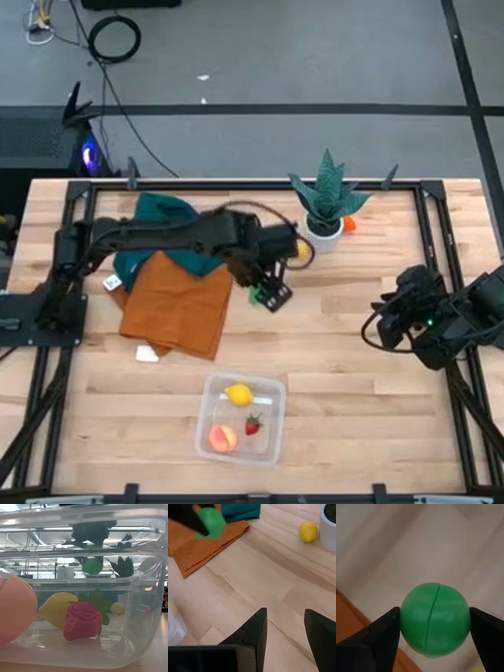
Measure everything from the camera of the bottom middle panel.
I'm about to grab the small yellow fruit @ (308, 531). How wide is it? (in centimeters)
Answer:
4.2
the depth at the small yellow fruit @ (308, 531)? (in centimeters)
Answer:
33.3
